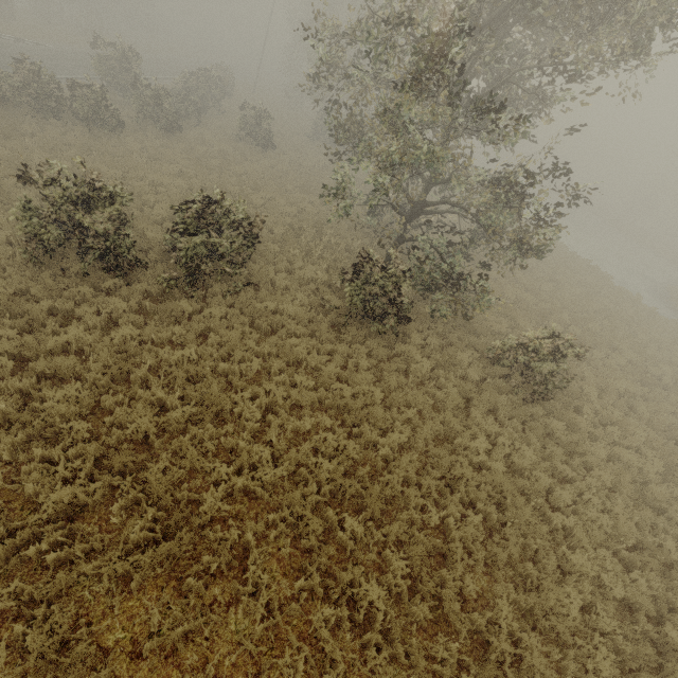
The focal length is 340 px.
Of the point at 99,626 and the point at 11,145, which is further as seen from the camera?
the point at 11,145

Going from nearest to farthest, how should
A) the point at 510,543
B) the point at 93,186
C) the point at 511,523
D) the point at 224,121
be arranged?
1. the point at 510,543
2. the point at 511,523
3. the point at 93,186
4. the point at 224,121

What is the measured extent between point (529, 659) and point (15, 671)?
725cm

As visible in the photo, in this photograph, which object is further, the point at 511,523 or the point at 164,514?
the point at 511,523

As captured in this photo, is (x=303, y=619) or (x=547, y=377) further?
(x=547, y=377)

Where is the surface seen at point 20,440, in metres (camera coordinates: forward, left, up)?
(6.06, 5.69, -1.81)

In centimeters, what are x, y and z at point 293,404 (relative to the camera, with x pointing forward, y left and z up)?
(871, 116, -167)

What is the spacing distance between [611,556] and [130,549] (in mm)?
10335

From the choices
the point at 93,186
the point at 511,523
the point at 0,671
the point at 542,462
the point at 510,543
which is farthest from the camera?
the point at 542,462

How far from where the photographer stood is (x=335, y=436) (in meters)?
7.72

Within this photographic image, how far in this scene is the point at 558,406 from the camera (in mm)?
11133

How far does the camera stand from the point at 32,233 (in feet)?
28.1

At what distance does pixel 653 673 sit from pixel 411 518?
512cm

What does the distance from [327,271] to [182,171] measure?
10322mm

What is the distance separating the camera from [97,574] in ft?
17.0

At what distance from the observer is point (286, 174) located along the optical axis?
2161 centimetres

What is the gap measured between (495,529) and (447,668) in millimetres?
3095

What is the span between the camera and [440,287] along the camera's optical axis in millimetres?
11898

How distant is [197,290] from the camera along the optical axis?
10.4 m

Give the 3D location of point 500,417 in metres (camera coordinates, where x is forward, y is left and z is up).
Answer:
(10.41, -4.96, -2.42)

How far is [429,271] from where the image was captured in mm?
12641
